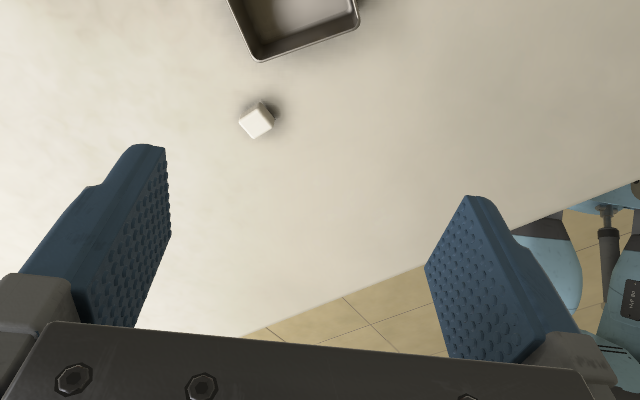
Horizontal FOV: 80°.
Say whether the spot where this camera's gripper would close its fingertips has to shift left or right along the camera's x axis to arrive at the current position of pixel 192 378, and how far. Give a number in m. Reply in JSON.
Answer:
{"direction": "left", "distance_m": 0.017}

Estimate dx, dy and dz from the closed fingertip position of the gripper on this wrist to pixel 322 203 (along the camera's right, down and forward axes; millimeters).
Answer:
(6, -1, 374)

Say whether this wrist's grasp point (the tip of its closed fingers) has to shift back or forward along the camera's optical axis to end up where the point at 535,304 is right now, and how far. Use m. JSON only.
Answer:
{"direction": "back", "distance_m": 0.039}

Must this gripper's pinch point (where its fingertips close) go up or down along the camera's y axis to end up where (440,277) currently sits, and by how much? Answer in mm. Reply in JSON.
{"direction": "down", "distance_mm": 22}

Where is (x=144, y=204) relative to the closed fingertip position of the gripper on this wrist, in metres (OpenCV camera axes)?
(-0.043, -0.004, -0.031)

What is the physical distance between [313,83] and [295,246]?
0.813 ft

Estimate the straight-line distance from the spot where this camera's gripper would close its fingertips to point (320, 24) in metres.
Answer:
0.284

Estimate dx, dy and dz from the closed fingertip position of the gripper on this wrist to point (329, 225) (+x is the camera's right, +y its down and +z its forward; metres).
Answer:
(0.016, 0.030, 0.400)

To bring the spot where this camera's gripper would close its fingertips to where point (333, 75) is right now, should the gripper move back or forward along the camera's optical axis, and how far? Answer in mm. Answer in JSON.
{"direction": "forward", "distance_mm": 264}

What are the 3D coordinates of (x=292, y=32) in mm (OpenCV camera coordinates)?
(-26, -160, 365)

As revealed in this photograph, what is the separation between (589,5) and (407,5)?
0.553ft

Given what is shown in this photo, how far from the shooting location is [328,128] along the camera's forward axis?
1.426 feet

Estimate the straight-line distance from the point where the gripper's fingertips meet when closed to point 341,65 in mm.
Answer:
295

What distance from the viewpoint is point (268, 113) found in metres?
0.414

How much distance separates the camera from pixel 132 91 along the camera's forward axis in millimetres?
406

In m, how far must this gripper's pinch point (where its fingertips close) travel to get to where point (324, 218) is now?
0.392

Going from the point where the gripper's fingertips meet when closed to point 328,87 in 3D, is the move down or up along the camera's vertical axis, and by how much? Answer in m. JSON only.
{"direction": "up", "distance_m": 0.124}

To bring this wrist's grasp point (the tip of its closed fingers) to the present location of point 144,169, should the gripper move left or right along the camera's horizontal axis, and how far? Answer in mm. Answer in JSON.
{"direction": "left", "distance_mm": 45}

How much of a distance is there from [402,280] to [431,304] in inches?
10.19

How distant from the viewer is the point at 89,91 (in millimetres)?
405
